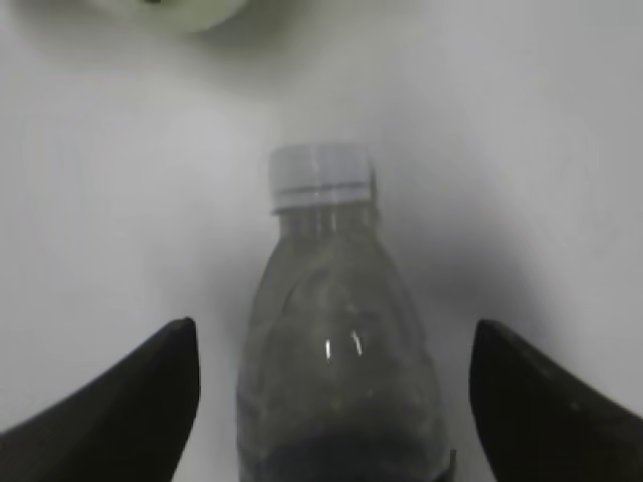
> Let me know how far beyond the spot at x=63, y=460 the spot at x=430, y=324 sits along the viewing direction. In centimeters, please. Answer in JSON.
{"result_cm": 12.0}
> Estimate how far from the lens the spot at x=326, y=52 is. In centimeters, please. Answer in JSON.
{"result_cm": 17.9}
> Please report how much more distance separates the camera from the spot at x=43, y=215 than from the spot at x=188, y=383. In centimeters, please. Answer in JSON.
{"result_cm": 6.9}
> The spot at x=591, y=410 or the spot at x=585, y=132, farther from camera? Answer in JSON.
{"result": "spot at x=585, y=132"}
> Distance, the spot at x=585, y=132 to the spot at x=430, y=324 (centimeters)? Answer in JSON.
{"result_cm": 9.0}
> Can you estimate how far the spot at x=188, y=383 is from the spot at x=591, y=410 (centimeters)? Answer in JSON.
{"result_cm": 8.0}
